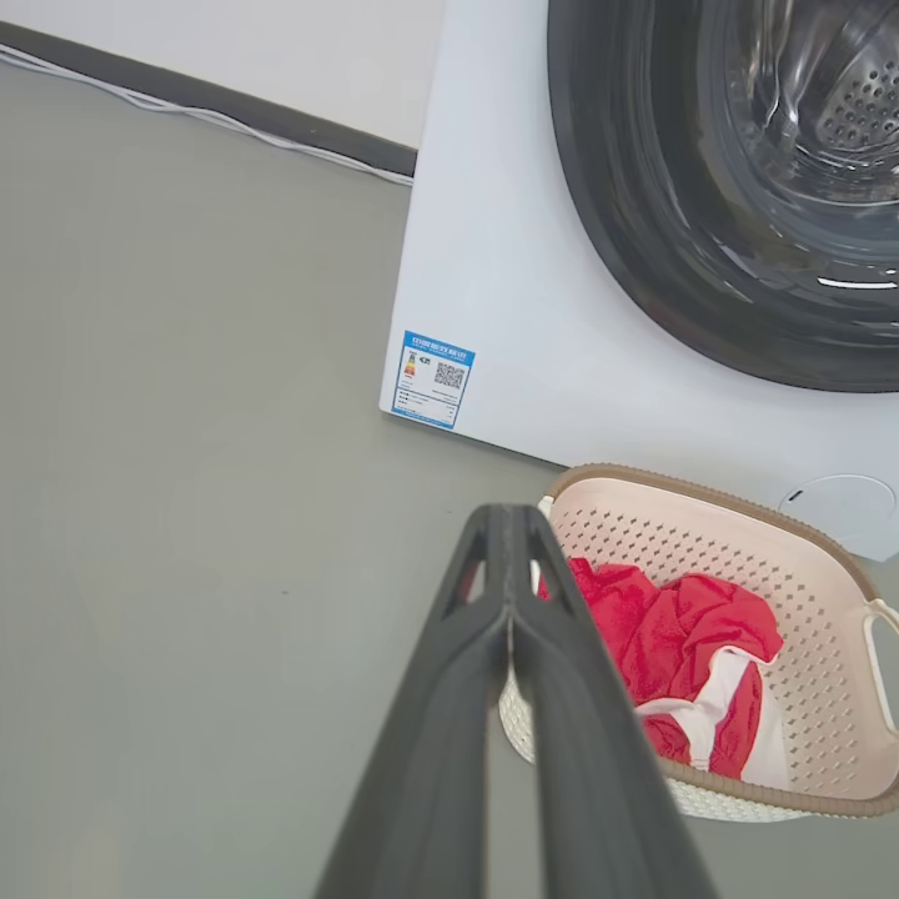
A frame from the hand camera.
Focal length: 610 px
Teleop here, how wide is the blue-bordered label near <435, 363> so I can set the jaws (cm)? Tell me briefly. Best guess: 7.1 cm.
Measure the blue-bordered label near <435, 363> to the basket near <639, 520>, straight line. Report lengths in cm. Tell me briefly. Straight line: 25.8 cm.
